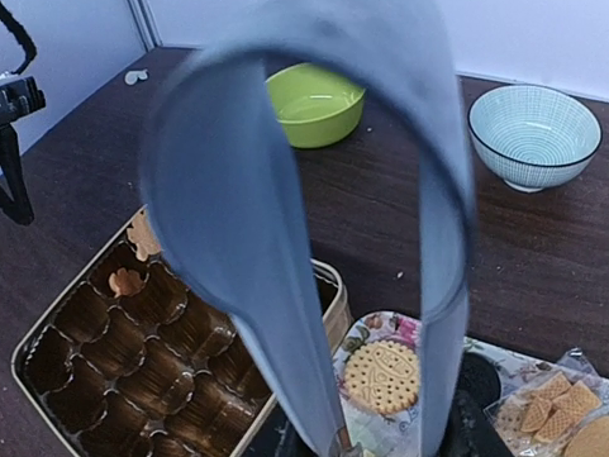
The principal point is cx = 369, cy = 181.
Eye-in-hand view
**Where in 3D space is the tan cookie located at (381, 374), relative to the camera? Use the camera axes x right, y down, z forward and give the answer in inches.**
(0.3, 4.6, 9.5)

